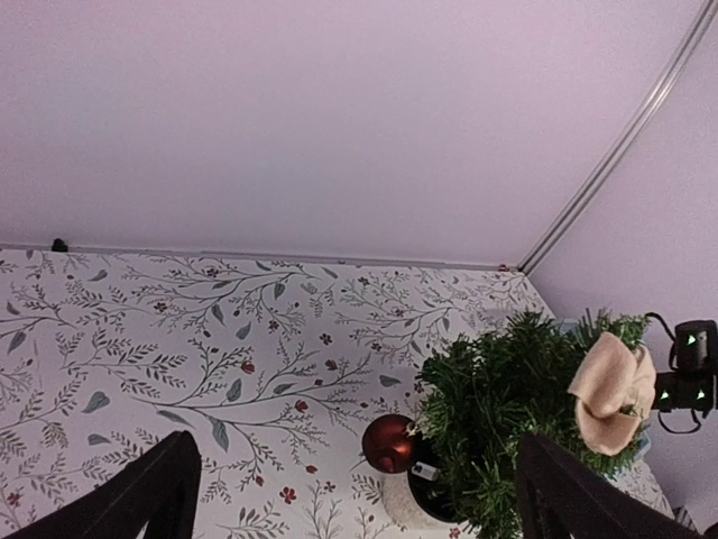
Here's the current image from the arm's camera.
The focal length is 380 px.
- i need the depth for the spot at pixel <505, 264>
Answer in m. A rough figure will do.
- 0.90 metres
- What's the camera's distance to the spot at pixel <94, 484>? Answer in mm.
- 246 millimetres
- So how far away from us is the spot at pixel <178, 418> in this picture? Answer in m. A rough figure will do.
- 0.33 metres
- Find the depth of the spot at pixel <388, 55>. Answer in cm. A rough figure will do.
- 41 centimetres
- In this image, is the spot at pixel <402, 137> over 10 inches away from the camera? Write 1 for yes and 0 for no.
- 1
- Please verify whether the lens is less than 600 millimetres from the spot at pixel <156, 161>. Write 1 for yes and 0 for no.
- 1
